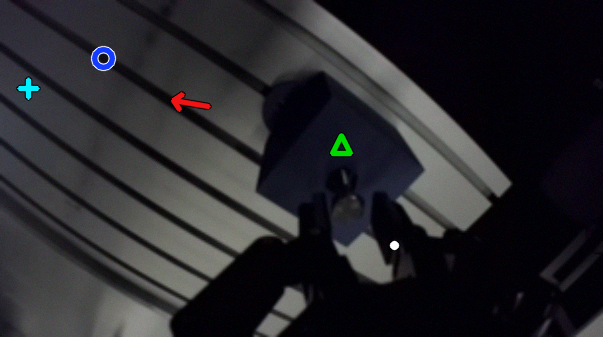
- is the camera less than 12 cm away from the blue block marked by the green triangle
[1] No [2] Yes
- 1
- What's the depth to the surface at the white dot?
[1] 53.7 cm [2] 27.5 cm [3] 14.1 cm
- 3
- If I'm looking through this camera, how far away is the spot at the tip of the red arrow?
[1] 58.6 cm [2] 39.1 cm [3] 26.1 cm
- 3
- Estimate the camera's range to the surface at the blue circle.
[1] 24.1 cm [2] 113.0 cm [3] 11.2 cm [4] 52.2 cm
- 1
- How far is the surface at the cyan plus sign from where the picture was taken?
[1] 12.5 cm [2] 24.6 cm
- 2
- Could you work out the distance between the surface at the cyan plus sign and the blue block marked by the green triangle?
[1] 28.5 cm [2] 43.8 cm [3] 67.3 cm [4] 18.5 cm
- 1
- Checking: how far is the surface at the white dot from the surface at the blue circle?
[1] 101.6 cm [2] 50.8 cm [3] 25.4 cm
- 3
